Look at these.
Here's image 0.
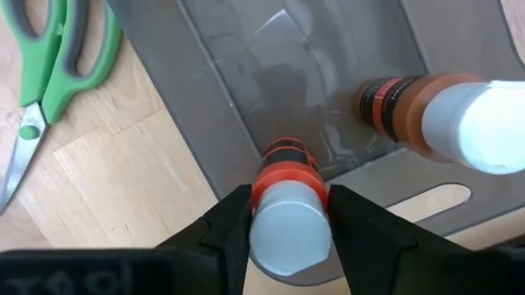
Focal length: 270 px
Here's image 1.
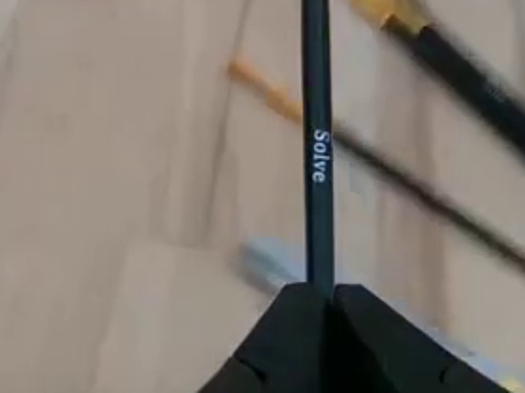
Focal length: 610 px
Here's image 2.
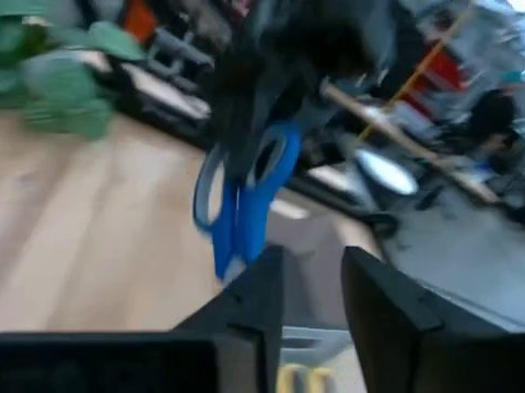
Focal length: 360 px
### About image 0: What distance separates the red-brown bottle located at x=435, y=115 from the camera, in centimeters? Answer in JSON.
{"result_cm": 8.5}

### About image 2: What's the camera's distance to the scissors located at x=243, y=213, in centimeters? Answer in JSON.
{"result_cm": 20.6}

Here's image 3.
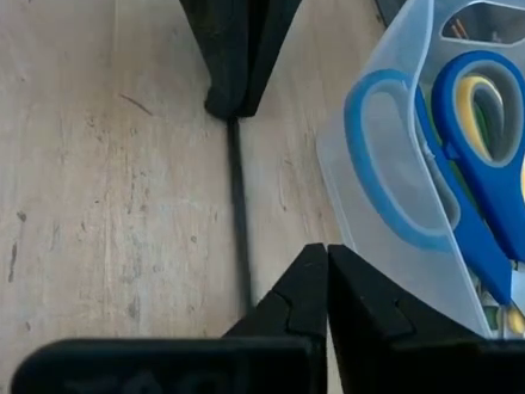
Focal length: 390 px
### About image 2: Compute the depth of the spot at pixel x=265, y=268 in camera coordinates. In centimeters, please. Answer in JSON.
{"result_cm": 8.6}

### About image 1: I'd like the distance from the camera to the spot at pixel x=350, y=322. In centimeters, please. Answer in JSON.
{"result_cm": 8.6}

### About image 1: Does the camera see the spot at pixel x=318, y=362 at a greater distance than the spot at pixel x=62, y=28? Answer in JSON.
{"result": false}

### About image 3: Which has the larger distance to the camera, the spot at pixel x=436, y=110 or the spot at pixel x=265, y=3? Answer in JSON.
{"result": "spot at pixel x=436, y=110"}

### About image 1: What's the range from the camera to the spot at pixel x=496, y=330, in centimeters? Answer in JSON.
{"result_cm": 17.4}

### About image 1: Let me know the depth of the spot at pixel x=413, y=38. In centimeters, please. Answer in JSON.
{"result_cm": 22.4}

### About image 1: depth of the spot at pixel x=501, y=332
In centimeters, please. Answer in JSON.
{"result_cm": 17.4}

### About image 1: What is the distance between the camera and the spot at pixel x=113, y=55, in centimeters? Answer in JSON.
{"result_cm": 18.3}

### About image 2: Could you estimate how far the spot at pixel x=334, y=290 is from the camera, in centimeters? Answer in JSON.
{"result_cm": 45.0}

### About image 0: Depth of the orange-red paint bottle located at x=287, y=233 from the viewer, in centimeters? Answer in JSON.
{"result_cm": 7.9}

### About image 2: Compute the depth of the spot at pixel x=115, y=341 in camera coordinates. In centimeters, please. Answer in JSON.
{"result_cm": 3.5}

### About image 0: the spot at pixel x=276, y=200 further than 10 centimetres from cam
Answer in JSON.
{"result": false}

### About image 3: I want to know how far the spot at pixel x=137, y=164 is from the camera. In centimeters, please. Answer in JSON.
{"result_cm": 13.8}

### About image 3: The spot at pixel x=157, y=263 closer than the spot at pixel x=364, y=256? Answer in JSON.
{"result": true}

